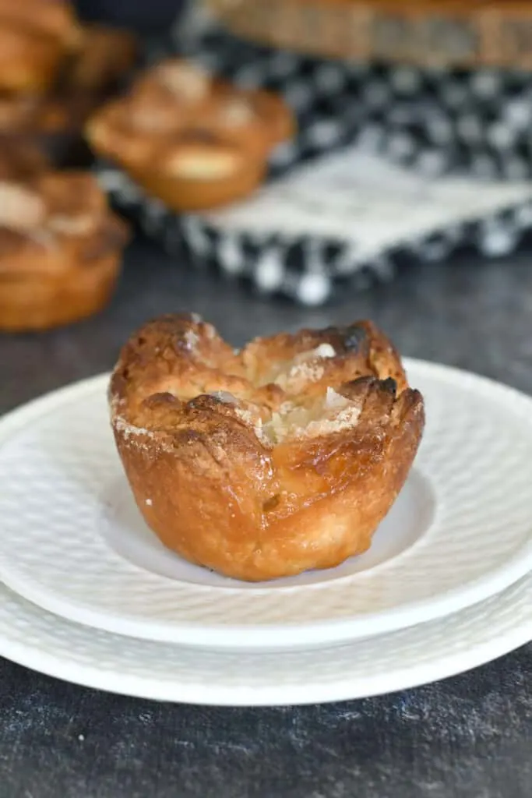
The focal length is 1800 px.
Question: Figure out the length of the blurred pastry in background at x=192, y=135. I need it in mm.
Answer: 81 mm.

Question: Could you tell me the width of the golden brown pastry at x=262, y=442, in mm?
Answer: 75 mm.

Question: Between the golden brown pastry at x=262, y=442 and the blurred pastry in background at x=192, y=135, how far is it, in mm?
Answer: 287 mm.

